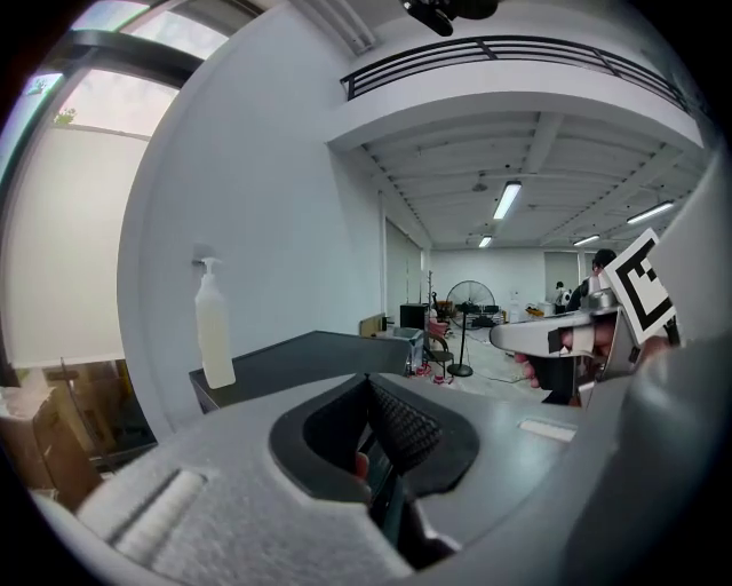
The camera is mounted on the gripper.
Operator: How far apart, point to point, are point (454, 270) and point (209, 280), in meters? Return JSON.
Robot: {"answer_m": 5.431}
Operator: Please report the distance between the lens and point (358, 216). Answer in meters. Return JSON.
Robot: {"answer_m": 1.705}
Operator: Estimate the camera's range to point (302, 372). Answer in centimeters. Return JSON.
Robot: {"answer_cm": 42.7}
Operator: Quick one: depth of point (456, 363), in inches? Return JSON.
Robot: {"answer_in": 99.4}
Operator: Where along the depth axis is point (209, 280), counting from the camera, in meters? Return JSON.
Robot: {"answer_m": 0.314}
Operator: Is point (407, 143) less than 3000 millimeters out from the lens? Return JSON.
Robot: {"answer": true}
